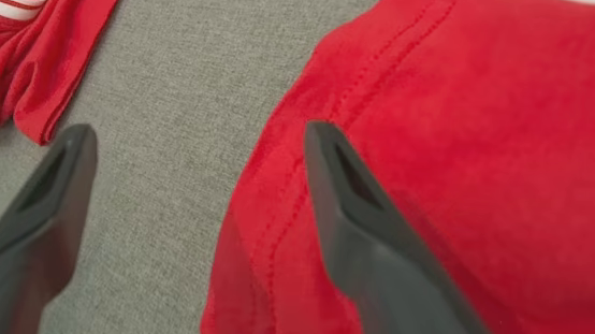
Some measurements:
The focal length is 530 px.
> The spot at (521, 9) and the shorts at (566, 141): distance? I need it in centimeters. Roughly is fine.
The direct distance between the spot at (521, 9) and the shorts at (566, 141) works out to 4cm.
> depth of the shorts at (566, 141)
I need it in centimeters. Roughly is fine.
In camera coordinates, the shorts at (566, 141) has a depth of 15cm.
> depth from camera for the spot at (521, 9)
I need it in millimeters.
The spot at (521, 9) has a depth from the camera of 168mm.
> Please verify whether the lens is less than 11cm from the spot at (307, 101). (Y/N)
N.
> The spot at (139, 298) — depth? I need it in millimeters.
In camera coordinates, the spot at (139, 298) has a depth of 211mm.
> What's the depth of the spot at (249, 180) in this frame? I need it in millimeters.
The spot at (249, 180) appears at a camera distance of 187mm.
